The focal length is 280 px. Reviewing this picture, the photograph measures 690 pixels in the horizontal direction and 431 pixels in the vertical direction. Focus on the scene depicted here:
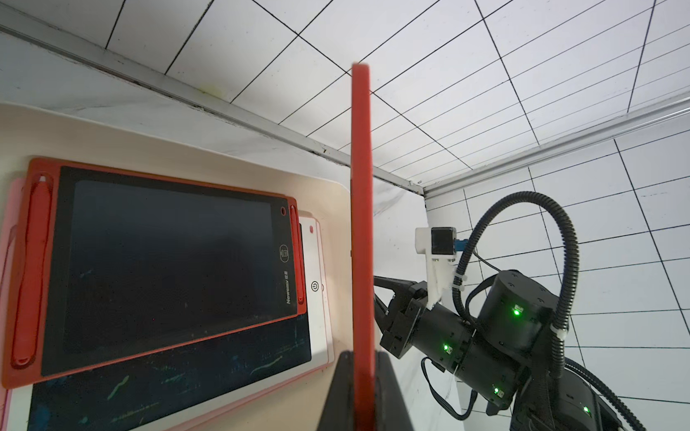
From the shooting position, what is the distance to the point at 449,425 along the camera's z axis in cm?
59.2

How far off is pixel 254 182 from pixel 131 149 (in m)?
0.122

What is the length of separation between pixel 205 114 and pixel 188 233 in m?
0.147

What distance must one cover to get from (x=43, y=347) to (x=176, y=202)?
127 millimetres

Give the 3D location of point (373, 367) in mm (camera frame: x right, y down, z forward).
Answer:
(8, 37, 72)

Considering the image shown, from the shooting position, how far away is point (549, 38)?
1.089ft

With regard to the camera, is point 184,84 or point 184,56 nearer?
point 184,56

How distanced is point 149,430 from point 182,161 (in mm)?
210

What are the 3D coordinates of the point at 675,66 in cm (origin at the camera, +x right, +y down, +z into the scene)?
(50.9, -21.7, 39.3)

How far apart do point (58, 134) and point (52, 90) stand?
73 millimetres

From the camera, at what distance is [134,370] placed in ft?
0.760

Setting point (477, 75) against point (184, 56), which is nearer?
point (184, 56)

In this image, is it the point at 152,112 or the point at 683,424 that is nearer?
the point at 152,112

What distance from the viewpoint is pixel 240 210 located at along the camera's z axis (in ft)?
1.061

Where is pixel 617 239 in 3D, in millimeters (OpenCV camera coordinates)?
(544, 44, 526)

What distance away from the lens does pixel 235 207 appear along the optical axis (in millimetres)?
320

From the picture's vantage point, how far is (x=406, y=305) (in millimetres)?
320

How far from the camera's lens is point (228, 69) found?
1.102ft

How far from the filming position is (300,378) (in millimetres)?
351

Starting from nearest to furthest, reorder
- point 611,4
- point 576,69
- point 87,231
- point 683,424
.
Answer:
point 87,231, point 611,4, point 576,69, point 683,424

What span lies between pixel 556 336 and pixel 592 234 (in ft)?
1.537

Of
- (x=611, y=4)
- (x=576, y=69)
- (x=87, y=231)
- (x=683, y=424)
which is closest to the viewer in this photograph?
(x=87, y=231)

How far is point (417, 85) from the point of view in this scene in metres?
0.397
